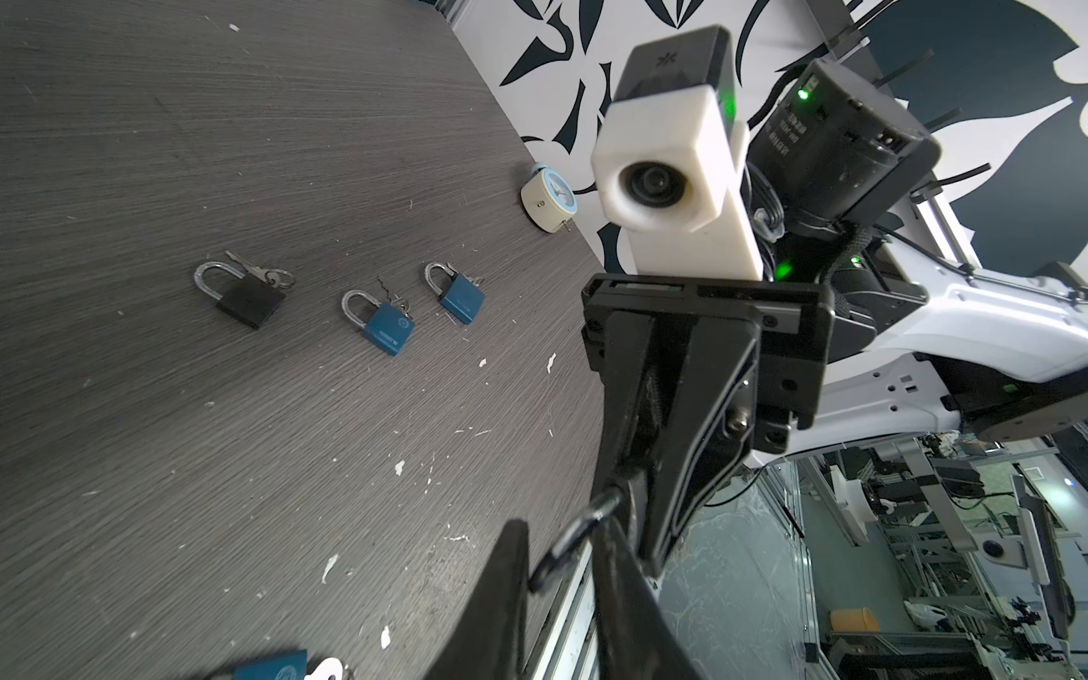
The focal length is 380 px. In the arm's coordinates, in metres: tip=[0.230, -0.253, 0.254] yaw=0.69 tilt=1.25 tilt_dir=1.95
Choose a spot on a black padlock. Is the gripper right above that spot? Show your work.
Black padlock: at (251, 298)
Going straight down, the gripper lands at: (286, 607)
Offset right in the image ≈ -0.092 m
Offset up in the image ≈ 0.169 m
Image right, in the arm's axes = (cos(yaw), sin(yaw)) = (cos(0.69), sin(0.69)) = (0.771, 0.637)
Image up, in the arm's axes = (-sin(yaw), cos(yaw)) = (-0.637, 0.771)
Move = offset right × image right + offset up × image up = -0.092 × (0.771, 0.637) + 0.169 × (-0.637, 0.771) = (-0.179, 0.072) m
New position = tip + move = (0.230, -0.253) + (-0.179, 0.072) = (0.051, -0.181) m
Distance to move = √((-0.179)² + 0.072²) = 0.193 m
Lined up (within 0.02 m)? 0.193 ≥ 0.02, so no
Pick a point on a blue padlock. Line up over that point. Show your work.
Blue padlock: at (391, 324)
Going straight down, the gripper lands at: (286, 607)
Offset right in the image ≈ 0.005 m
Offset up in the image ≈ 0.197 m
Image right, in the arm's axes = (cos(yaw), sin(yaw)) = (cos(0.69), sin(0.69)) = (0.771, 0.637)
Image up, in the arm's axes = (-sin(yaw), cos(yaw)) = (-0.637, 0.771)
Move = offset right × image right + offset up × image up = 0.005 × (0.771, 0.637) + 0.197 × (-0.637, 0.771) = (-0.122, 0.155) m
New position = tip + move = (0.230, -0.253) + (-0.122, 0.155) = (0.108, -0.098) m
Distance to move = √((-0.122)² + 0.155²) = 0.197 m
Already lined up (within 0.02 m)? 0.197 ≥ 0.02, so no
